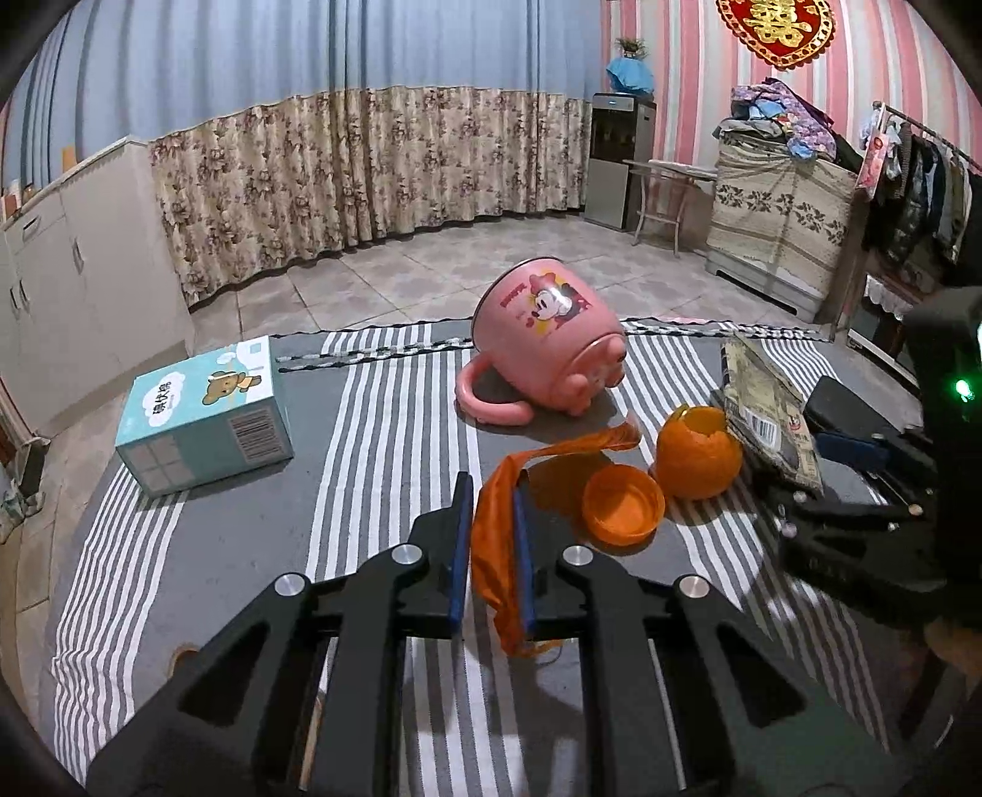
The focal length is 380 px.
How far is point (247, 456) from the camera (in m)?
0.176
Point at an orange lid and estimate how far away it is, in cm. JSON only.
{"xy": [623, 504], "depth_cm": 16.4}
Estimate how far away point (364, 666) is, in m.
0.045
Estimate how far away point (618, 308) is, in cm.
140.2
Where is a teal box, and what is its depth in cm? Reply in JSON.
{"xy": [206, 417], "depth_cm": 15.2}
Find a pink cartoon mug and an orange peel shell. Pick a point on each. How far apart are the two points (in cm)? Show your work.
Pink cartoon mug: pixel (547, 338), depth ≈ 18.9 cm
Orange peel shell: pixel (697, 454), depth ≈ 15.3 cm
Gap in the image plane ≈ 8.6 cm
Depth gap = 18.9 − 15.3 = 3.6 cm
Distance = √(gap in the image plane² + depth gap²) = √(8.6² + 3.6²) = 9.3 cm
